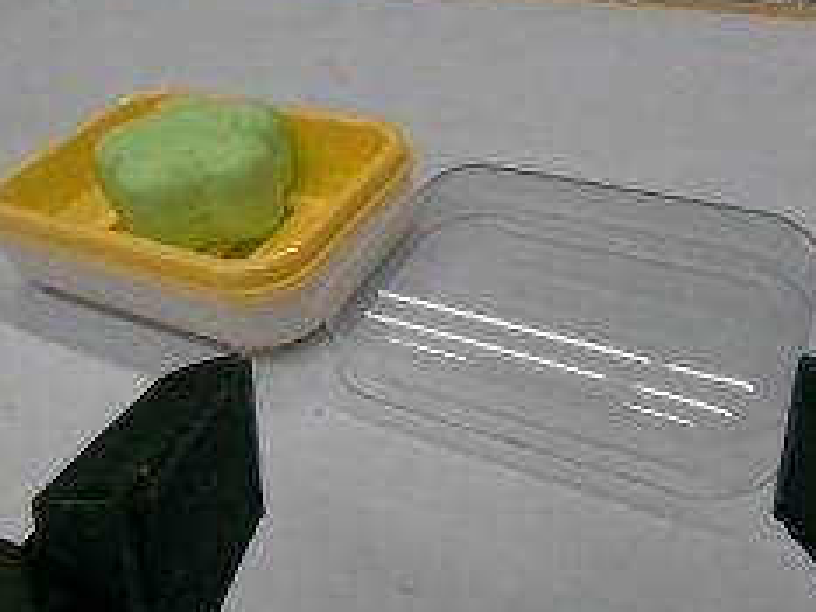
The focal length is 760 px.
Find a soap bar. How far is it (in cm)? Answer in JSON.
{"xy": [194, 162], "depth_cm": 23.7}
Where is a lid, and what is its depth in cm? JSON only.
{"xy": [576, 319], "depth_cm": 23.3}
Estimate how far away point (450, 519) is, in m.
0.188
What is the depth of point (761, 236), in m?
0.252
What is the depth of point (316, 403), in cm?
21.9
